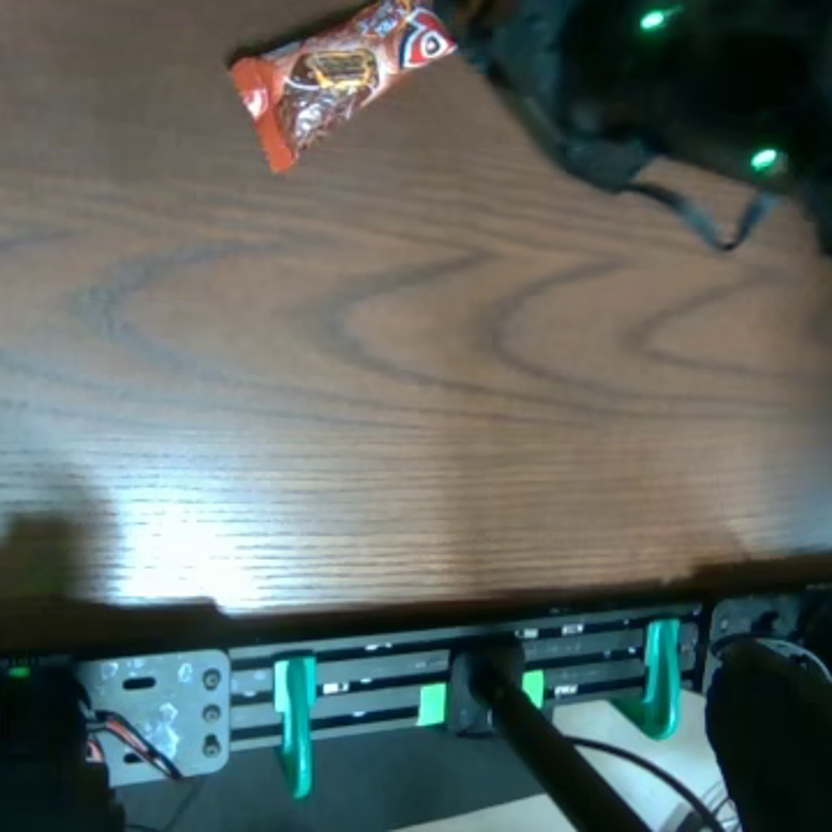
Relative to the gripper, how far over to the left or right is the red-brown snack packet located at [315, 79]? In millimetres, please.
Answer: Left 16 millimetres
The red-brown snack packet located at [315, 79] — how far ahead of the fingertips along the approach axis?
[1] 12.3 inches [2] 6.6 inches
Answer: 1
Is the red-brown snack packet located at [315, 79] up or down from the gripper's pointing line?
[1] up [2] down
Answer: 1
